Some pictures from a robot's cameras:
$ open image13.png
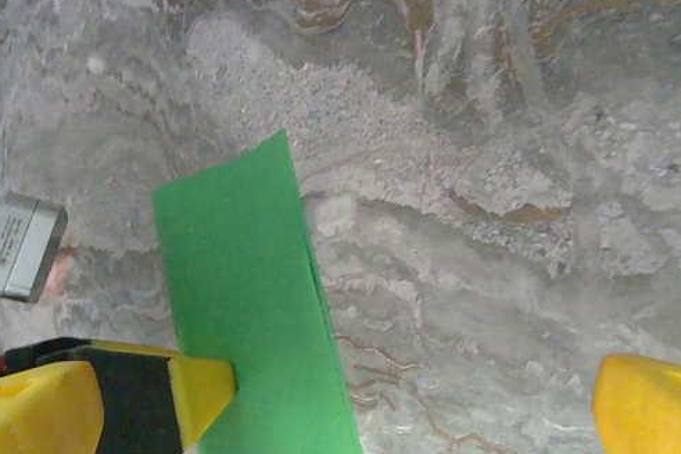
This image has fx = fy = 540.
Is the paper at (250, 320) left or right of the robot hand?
left
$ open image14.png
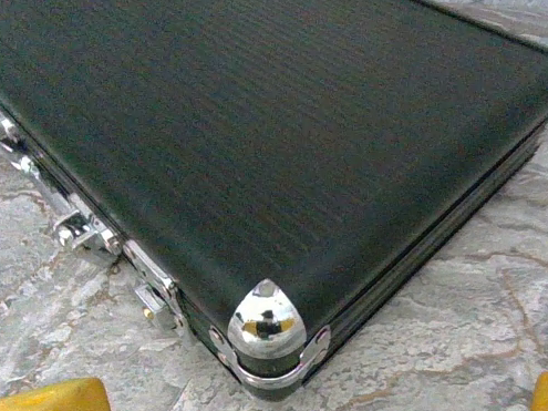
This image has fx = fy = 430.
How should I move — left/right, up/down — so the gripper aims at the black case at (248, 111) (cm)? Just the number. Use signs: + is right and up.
-3, 4
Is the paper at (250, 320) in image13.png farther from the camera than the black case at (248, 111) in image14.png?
yes
